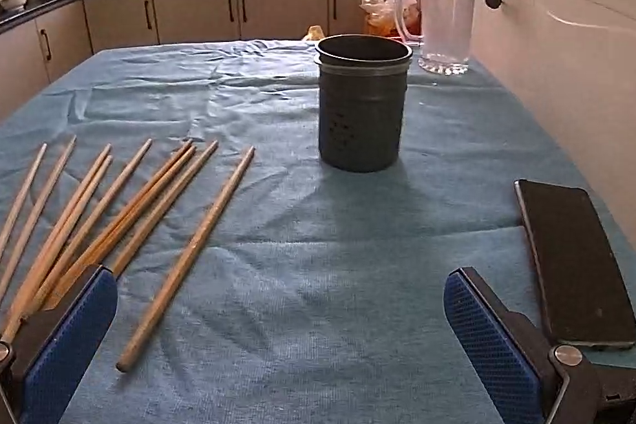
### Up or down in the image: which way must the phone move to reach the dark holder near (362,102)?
up

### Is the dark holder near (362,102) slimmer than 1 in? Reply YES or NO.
NO.

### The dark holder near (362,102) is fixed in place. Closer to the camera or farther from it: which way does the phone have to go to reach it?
farther

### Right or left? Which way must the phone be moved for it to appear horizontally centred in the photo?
left

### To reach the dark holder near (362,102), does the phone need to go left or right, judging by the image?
left

